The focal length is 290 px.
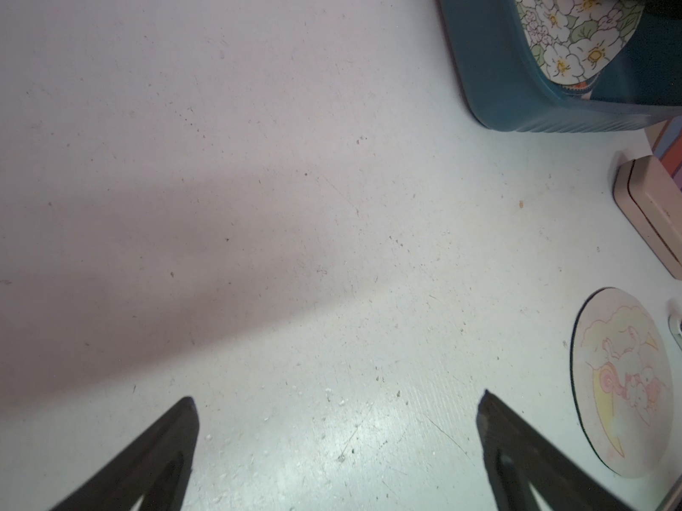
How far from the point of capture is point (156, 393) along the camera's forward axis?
154 millimetres

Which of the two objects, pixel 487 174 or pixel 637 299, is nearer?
pixel 487 174

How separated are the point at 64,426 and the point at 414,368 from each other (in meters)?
0.208

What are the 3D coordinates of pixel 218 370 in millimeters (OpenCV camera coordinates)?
(-72, 63, 167)

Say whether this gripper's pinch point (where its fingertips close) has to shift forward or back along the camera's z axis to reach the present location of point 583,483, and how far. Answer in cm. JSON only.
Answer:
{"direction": "back", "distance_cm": 3.4}

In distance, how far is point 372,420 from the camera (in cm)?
20.0

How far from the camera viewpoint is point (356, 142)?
22.9cm

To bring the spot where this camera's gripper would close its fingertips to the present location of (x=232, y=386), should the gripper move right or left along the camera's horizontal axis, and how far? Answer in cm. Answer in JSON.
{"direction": "left", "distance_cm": 6.2}

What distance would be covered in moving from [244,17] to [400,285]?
0.222m

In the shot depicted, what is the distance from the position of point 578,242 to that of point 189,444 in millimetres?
395

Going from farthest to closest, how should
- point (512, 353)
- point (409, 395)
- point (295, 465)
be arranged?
point (512, 353), point (409, 395), point (295, 465)

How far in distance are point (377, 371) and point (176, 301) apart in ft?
0.458

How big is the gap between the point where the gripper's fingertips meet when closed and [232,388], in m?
0.099

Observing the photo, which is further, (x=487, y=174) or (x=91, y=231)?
(x=487, y=174)

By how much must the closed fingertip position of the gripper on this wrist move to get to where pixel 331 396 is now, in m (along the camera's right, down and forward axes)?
(-0.004, 0.038, 0.096)

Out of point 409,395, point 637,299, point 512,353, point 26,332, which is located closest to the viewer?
point 26,332

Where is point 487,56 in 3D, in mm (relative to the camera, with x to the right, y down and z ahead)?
(126, -160, 247)

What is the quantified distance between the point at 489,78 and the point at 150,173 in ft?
0.903

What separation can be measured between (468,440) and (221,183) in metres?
0.256

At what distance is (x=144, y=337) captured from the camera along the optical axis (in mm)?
155

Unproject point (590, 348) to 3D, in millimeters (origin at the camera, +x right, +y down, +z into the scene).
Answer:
(255, 90, 302)

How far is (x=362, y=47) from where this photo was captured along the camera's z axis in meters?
0.246

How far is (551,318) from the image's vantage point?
288 millimetres

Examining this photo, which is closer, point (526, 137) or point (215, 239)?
point (215, 239)

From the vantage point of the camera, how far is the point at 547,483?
66mm

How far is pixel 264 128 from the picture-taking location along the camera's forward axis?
7.89 inches

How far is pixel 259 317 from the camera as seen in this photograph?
18.1 centimetres
